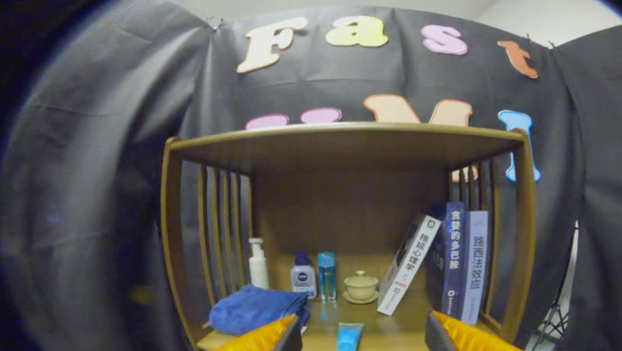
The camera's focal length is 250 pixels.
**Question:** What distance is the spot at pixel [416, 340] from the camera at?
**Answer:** 295 mm

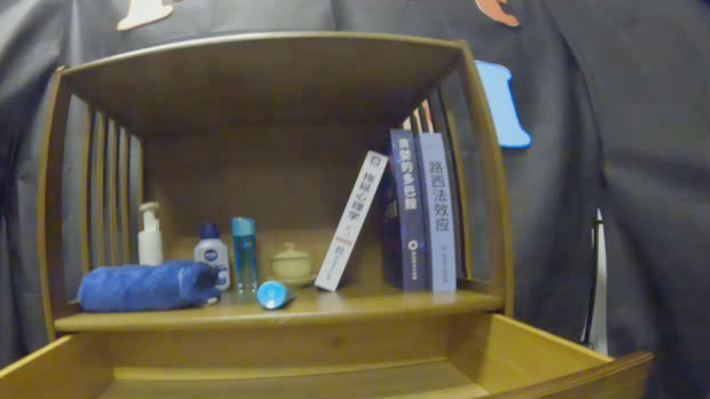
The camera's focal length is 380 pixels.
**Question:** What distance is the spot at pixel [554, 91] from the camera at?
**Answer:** 1021 mm

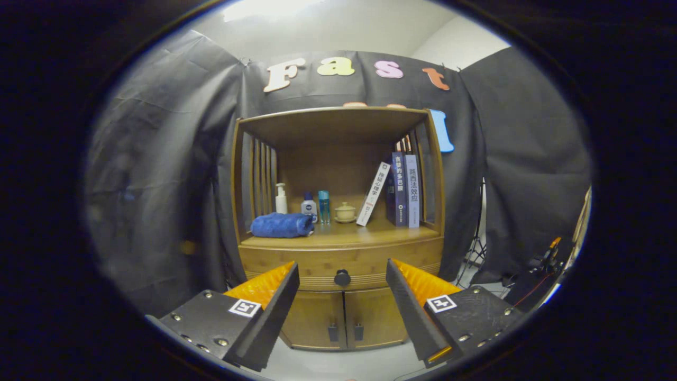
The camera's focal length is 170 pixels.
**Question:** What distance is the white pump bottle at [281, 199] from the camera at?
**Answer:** 634 mm

